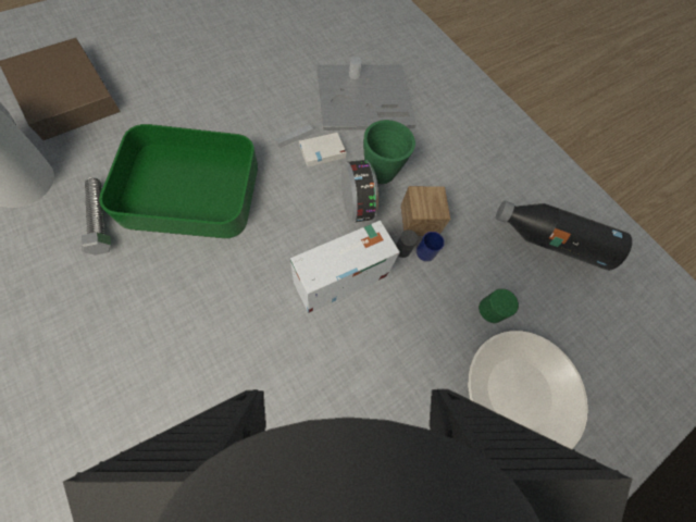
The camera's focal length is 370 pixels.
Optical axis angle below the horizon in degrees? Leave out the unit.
66
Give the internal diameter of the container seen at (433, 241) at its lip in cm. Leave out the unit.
2.8
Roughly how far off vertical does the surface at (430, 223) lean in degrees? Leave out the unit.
2
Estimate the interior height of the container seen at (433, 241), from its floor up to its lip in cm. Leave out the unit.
3.3
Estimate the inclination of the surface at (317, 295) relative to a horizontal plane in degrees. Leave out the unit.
89
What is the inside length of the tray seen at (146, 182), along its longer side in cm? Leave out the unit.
17.8
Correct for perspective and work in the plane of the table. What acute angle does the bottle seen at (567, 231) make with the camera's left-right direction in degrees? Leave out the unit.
20
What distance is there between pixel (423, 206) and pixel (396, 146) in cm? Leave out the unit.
11.9
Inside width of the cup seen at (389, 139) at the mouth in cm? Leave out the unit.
6.6
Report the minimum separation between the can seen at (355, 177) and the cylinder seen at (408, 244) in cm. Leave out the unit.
4.4
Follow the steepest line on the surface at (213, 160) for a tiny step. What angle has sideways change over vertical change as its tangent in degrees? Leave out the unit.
90
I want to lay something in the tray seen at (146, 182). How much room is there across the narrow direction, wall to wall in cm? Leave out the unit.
14.6
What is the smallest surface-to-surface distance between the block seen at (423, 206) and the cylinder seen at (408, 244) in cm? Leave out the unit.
1.2
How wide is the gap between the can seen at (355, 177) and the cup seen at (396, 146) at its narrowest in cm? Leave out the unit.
0.8
